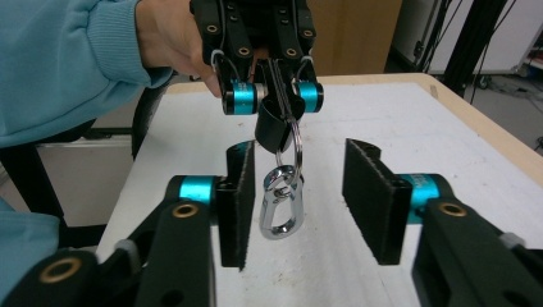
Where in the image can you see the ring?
[290, 141]

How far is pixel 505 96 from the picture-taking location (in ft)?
6.531

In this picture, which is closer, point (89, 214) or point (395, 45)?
point (89, 214)

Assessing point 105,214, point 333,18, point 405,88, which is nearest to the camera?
point 405,88

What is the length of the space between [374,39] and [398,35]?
522mm

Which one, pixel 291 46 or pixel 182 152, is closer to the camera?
pixel 291 46

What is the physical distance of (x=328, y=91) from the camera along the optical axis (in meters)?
0.542

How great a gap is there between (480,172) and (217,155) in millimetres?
348

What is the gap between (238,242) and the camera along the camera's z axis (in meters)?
0.080

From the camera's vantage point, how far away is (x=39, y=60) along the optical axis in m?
0.249

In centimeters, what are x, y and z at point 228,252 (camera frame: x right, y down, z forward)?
(-1.2, 2.9, 8.1)

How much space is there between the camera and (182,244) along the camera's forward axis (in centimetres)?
5.8

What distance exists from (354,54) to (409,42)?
546 millimetres

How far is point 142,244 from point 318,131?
381 millimetres

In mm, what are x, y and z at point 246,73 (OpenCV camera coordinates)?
(-13, -40, 139)

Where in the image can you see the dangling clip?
[279, 205]

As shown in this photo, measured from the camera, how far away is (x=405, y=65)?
7.244 feet

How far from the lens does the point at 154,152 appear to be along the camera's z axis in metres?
0.388

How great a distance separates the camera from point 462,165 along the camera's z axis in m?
0.367
